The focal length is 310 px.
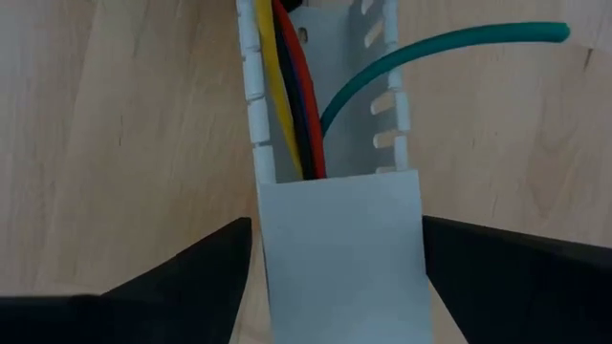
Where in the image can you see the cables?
(293, 91)

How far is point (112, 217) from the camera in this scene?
0.407 ft

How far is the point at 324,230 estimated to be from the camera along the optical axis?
0.080m

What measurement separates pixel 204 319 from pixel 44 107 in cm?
11.1

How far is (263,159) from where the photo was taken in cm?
8.0

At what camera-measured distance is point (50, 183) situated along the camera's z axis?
12.0cm

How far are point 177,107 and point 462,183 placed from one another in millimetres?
132

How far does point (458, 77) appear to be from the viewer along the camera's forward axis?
14.3cm

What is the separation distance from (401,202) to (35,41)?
5.75 inches

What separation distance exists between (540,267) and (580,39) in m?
0.155

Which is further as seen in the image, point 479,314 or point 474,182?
point 474,182

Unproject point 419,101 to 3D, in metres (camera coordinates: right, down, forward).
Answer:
(0.051, -0.033, 0.141)

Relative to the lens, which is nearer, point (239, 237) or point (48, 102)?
point (239, 237)

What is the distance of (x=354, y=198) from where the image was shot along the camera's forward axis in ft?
0.262

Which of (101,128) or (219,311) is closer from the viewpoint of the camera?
(219,311)

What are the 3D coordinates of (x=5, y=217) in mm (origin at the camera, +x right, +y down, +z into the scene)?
(-117, 17, 119)

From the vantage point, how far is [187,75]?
126 mm

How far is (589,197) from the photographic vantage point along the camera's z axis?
15.5 centimetres
